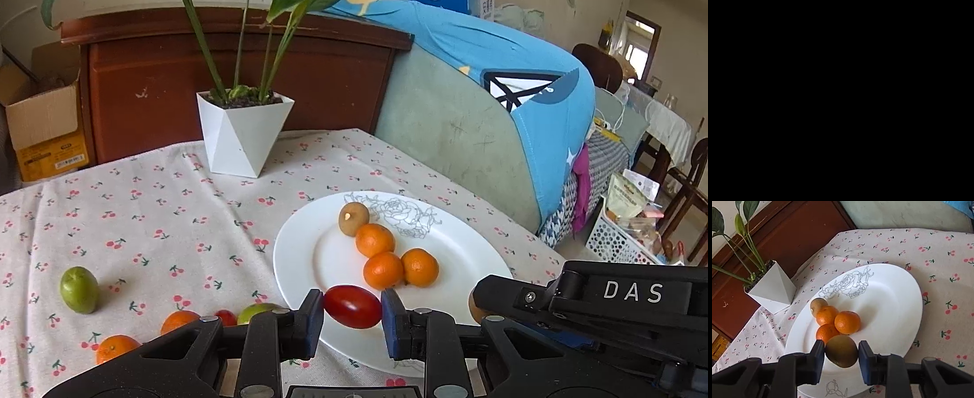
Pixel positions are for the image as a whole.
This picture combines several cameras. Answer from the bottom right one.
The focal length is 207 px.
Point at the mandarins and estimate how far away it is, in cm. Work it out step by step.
Location: (846, 322)
Edge pixels: (834, 323), (861, 323)
Apparent size = 861 - 834 = 27 px
True size ≈ 3.2 cm
Distance from the camera = focal length × true size / apparent size = 207 × 3.2 / 27 = 24.5 cm
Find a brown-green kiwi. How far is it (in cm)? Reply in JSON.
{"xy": [842, 350], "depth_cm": 13.4}
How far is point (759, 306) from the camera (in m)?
0.48
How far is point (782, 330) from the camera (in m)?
0.36
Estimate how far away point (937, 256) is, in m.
0.25
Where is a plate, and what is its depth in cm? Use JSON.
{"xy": [892, 301], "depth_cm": 24.5}
